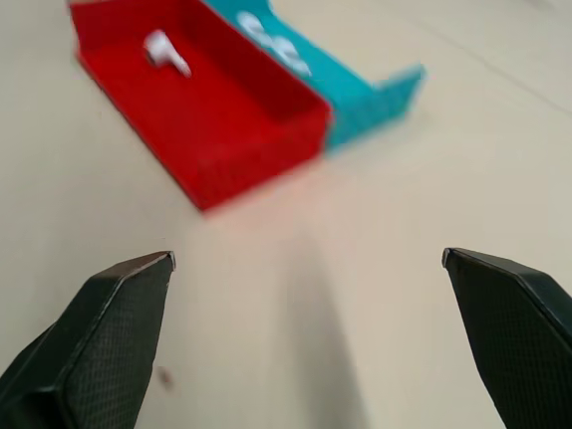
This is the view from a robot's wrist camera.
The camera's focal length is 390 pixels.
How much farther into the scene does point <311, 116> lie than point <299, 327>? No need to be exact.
About 0.04 m.
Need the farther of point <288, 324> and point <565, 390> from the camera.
Point <288, 324>.
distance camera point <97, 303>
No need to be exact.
About 0.07 m.
